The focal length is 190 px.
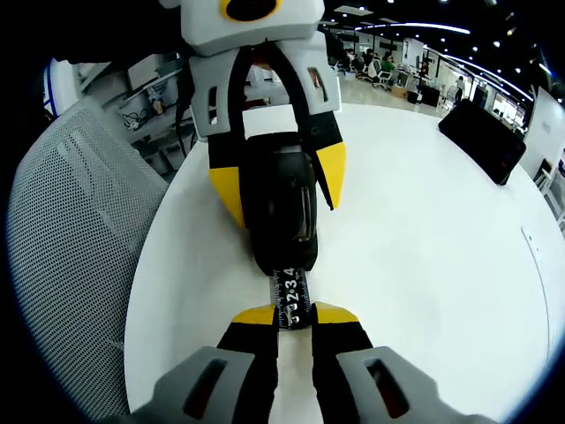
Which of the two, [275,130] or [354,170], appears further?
[275,130]

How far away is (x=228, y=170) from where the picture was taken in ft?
0.37

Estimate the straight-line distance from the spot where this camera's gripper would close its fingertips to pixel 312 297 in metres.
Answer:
0.01

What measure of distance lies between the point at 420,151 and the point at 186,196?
0.37m

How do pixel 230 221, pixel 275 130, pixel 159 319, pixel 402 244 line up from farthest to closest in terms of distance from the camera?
pixel 275 130 > pixel 230 221 > pixel 402 244 > pixel 159 319

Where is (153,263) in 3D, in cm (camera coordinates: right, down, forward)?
(-14.0, 4.8, 15.1)

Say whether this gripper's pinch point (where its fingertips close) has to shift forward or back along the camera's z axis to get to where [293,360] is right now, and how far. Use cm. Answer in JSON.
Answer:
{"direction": "back", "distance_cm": 2.7}

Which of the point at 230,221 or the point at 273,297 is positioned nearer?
the point at 273,297

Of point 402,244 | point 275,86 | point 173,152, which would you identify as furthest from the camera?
point 173,152

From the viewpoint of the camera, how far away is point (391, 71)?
274.8 cm

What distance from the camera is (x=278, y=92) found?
780mm

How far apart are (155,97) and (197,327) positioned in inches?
53.80

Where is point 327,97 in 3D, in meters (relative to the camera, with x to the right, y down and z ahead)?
(0.024, -0.078, 0.103)

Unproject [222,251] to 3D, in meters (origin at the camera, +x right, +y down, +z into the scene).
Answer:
(-0.061, 0.031, 0.158)

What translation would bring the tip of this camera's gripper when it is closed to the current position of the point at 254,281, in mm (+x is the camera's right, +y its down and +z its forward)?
(-32, -11, 14)

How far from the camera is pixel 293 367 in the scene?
9.6 cm

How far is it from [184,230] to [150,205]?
8.9 cm

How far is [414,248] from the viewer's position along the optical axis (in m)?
0.14

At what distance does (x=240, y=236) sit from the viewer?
16.8 centimetres

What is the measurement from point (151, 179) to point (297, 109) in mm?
225

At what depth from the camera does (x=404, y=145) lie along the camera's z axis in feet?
0.87

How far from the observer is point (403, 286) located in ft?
0.41

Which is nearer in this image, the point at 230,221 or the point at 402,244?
the point at 402,244

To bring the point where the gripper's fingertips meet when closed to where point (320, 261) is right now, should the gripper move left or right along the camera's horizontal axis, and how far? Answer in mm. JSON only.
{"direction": "right", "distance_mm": 21}

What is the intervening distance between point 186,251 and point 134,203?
0.371 feet

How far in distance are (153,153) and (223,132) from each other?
154.7 cm

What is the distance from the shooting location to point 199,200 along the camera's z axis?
0.20m
